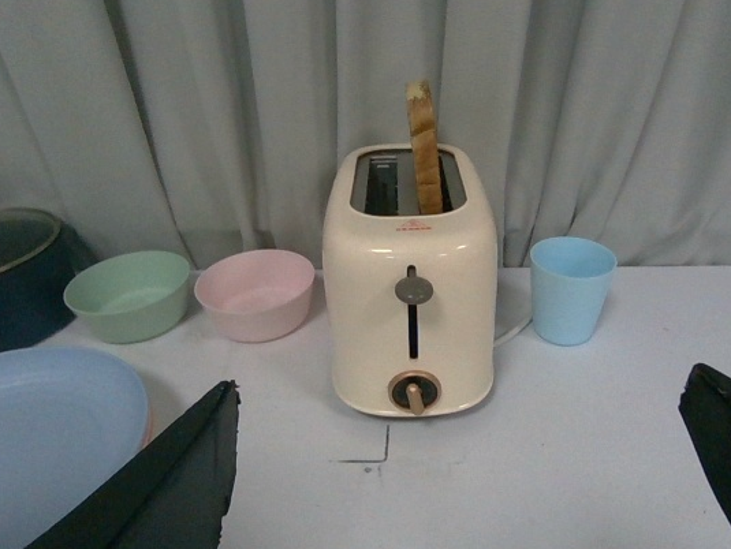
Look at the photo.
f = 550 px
[request] Which is nearest the camera out of the spot at 554,290 and the spot at 696,430?
[reply] spot at 696,430
[request] Is it the case that the spot at 394,231 is closer to the camera than the spot at 153,511? Answer yes or no.
[reply] no
[request] Which object lies further away from the lens, the spot at 205,419 or the spot at 529,131?
[reply] spot at 529,131
[request] how far away is the spot at 153,511 from the spot at 554,290
[cm] Leave out the unit.
[reply] 43.6
[request] Please report the distance between the lens and the spot at 232,194. [cm] Leave out the unit.
[reply] 56.3
